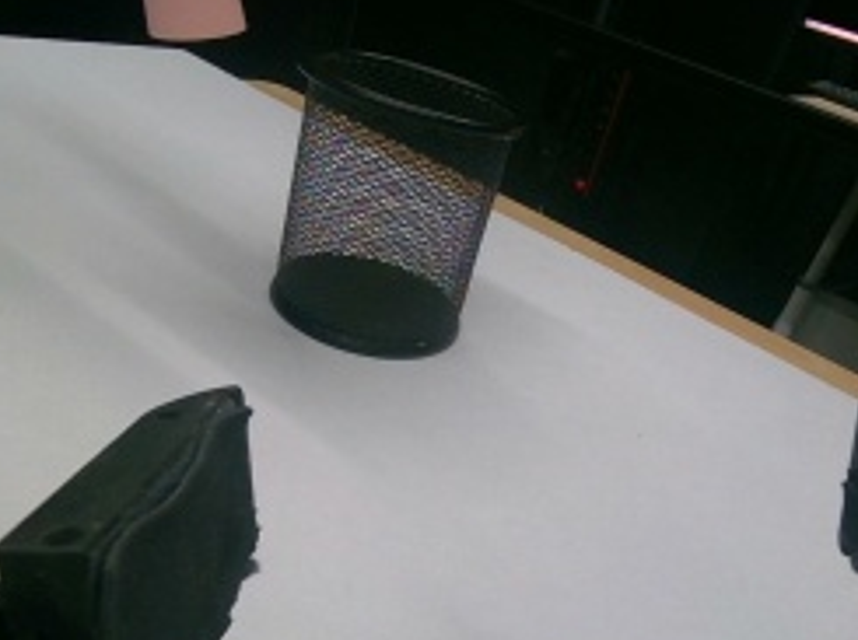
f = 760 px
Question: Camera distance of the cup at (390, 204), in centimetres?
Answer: 27.5

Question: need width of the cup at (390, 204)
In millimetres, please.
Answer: 75

